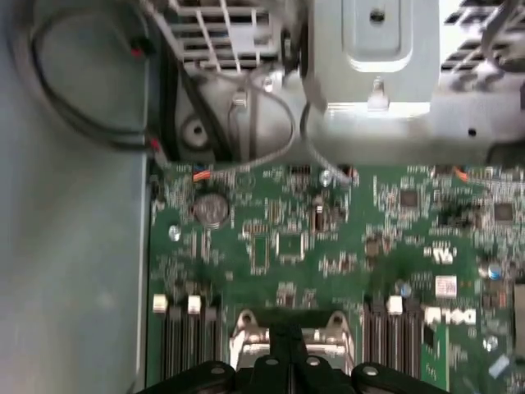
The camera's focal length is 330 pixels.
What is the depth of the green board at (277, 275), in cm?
20.5
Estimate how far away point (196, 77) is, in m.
0.222
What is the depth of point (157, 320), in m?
0.202
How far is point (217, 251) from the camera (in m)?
0.204
